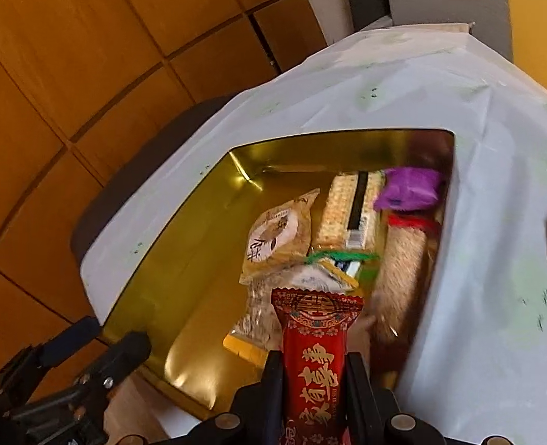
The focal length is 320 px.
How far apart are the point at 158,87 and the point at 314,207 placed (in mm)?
837

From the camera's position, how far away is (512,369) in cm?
13.8

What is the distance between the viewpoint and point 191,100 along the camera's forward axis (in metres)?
0.98

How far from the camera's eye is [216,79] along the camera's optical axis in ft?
3.37

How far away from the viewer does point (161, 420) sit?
23.0 cm

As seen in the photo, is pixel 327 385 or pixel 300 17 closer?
pixel 327 385

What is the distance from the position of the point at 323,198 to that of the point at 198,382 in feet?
0.65

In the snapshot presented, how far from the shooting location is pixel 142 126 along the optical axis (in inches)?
34.96

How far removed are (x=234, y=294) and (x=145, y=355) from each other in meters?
0.14

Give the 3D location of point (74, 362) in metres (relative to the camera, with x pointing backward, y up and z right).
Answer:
(-0.816, -0.413, -0.665)

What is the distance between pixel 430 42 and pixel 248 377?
69.0 centimetres

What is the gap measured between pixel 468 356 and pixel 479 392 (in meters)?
0.03

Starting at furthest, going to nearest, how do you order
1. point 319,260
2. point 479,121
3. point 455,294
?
point 479,121
point 319,260
point 455,294

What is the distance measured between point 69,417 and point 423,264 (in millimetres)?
225

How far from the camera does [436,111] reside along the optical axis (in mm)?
338

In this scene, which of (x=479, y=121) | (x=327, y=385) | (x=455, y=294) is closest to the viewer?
(x=327, y=385)

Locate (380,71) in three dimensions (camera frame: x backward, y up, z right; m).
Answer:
(-0.450, 0.248, 0.160)

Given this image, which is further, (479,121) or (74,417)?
(479,121)

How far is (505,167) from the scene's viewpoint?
9.49 inches

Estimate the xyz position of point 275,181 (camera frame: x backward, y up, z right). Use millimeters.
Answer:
(-387, 50, 2)

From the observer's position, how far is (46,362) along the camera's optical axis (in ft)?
0.56

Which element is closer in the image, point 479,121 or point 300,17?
point 479,121

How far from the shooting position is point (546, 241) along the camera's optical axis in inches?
7.00
